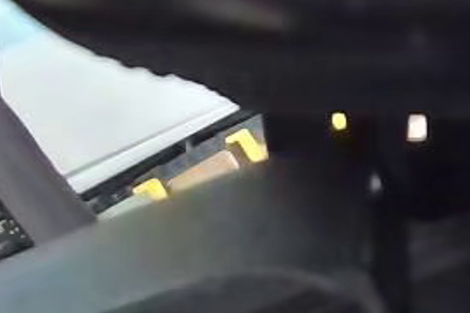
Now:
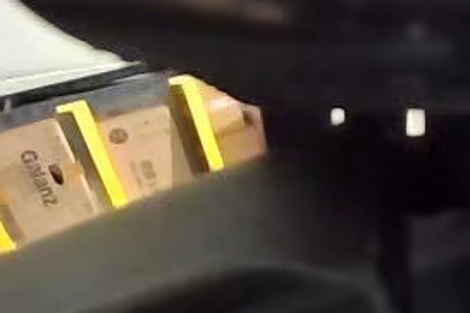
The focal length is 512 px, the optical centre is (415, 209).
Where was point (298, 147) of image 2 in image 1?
on the gripper
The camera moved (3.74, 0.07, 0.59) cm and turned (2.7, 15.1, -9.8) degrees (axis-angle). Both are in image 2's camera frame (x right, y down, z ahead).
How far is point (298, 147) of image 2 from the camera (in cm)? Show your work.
Same point in image 1: it moves with the camera, so can't triangulate
Depth ≈ 9.2 cm
